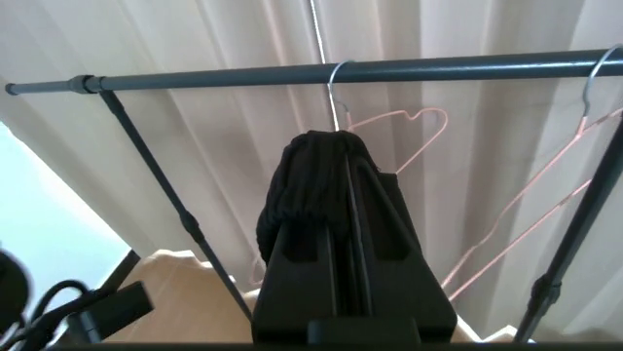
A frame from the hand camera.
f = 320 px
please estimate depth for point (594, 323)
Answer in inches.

About 36 inches.

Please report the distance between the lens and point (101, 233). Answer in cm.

Looks like 158 centimetres.

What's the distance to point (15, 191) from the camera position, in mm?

It's roughly 1226 millimetres from the lens.

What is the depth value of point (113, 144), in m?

Looks like 1.10 metres.

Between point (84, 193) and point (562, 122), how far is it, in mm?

Roughly 1709 millimetres in a straight line.

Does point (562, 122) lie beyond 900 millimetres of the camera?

no

